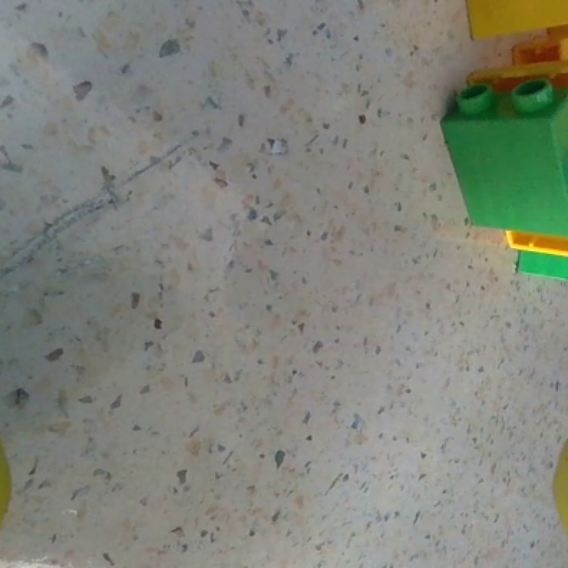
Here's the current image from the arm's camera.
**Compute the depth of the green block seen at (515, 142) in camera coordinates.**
14.4 cm.

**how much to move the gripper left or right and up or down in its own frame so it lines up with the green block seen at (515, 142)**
Right by 6.1 cm, up by 3.4 cm.

